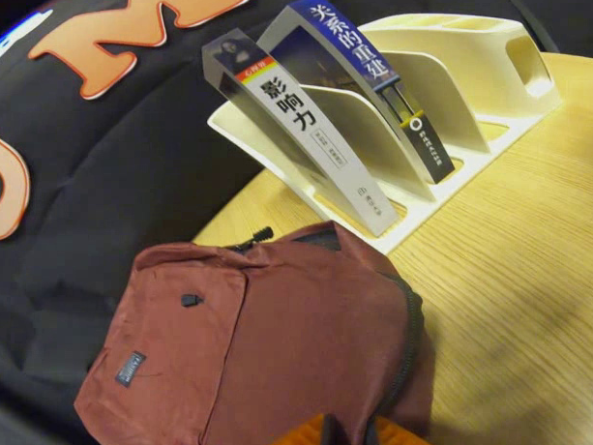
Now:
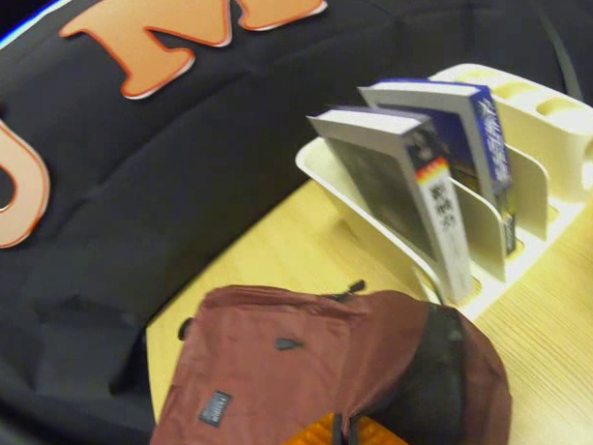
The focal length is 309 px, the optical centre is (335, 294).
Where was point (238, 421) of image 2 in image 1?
[147, 381]
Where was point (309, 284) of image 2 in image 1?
hidden
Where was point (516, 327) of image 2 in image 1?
[448, 251]
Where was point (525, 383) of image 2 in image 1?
[460, 328]
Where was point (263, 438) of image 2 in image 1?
[158, 397]
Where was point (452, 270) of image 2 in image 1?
[341, 181]
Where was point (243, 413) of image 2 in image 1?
[152, 373]
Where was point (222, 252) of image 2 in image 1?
[196, 236]
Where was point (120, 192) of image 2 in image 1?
[88, 181]
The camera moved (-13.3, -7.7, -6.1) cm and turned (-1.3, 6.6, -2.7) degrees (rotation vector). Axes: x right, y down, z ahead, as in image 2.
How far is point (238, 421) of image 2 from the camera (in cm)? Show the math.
Match in image 1: (147, 381)
Lens distortion: too large to triangulate
Depth ≈ 31.8 cm
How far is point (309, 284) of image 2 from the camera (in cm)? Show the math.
Match in image 1: hidden, so can't triangulate
Depth ≈ 50.0 cm
